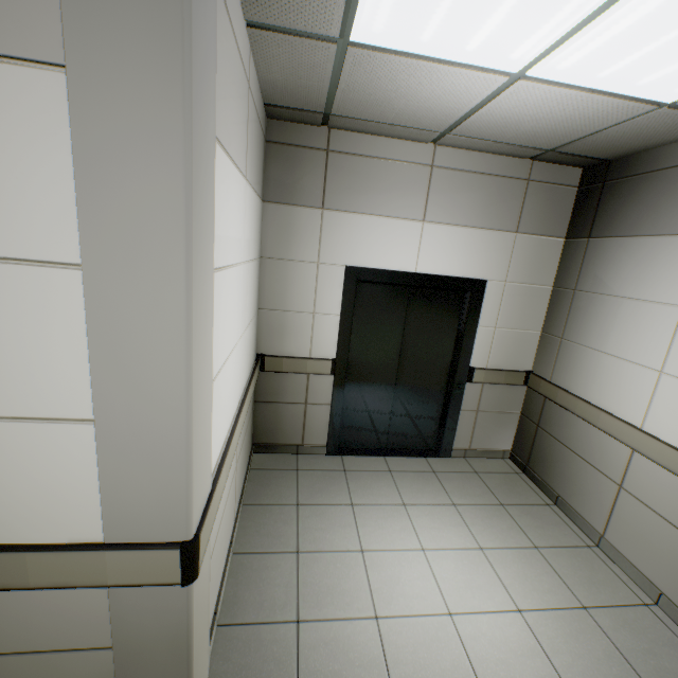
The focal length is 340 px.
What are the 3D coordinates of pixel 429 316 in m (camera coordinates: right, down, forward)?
(0.99, -0.25, 3.72)

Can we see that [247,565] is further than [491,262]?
No

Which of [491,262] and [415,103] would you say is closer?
[415,103]

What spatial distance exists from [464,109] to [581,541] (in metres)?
3.66

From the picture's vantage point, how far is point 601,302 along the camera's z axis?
10.1 ft

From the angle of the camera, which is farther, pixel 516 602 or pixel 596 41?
pixel 516 602

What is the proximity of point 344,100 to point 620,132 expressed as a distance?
2041 millimetres

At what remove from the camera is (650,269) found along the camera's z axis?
8.77 ft

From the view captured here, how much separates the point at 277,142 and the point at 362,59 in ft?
4.28

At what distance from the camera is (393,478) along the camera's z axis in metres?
3.57

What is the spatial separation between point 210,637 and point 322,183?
3385 millimetres

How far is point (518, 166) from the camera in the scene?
331cm

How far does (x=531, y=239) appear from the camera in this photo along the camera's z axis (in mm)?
3518

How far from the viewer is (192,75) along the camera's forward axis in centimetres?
90

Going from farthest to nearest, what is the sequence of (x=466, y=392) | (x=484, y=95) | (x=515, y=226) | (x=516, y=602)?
(x=466, y=392)
(x=515, y=226)
(x=516, y=602)
(x=484, y=95)

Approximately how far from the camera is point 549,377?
11.9 ft

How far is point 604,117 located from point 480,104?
83 centimetres

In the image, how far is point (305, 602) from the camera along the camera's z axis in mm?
2219

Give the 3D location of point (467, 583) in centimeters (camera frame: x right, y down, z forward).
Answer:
(94, 178, 247)

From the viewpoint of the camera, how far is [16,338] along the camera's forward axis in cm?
102

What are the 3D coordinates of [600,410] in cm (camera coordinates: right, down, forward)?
(228, 62, 296)

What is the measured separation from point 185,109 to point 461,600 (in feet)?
10.1

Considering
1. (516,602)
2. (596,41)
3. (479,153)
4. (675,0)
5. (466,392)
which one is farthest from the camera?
(466,392)
